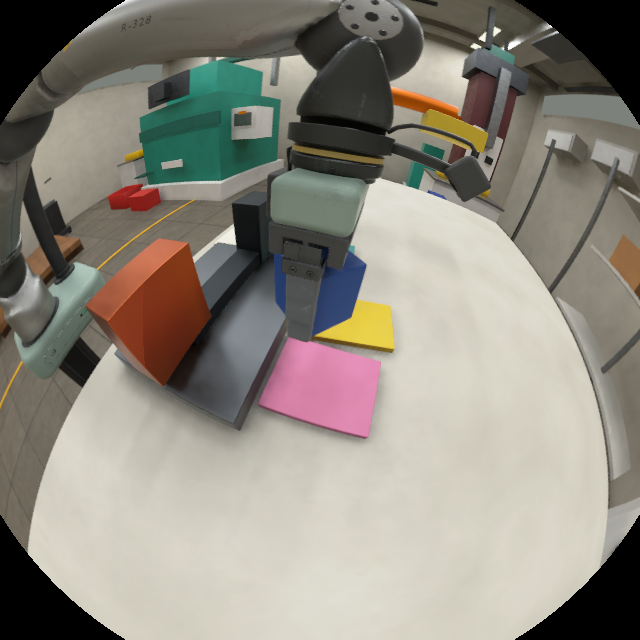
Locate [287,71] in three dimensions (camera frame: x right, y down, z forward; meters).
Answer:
(-0.868, -6.637, 3.317)

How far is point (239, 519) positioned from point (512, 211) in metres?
7.157

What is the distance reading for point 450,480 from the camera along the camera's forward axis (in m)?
0.239

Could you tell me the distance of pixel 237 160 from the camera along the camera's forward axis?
9.721 feet

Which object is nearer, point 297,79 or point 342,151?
point 342,151

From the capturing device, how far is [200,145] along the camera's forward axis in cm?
240.0

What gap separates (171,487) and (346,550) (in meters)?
0.243

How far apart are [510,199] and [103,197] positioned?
11.868 meters

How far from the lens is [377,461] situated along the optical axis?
26.3 centimetres

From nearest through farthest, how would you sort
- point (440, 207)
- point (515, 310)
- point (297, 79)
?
point (515, 310), point (440, 207), point (297, 79)

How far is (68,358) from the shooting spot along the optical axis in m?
0.399

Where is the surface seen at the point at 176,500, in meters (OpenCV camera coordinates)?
(-0.191, 0.240, 0.187)

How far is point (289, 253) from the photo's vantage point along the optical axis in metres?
0.127

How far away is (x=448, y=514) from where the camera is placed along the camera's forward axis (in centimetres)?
20.2

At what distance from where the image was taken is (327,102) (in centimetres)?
7.5

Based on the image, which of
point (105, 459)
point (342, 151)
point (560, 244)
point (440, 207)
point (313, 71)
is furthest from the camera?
point (313, 71)

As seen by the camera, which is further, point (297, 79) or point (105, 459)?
point (297, 79)

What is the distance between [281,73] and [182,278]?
736.4 centimetres

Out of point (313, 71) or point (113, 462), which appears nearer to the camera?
point (113, 462)

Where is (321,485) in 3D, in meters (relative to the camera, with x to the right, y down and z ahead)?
(0.002, 0.213, 0.237)

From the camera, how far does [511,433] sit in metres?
0.283

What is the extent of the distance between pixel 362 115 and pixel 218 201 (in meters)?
3.722

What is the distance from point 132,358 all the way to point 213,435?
151mm
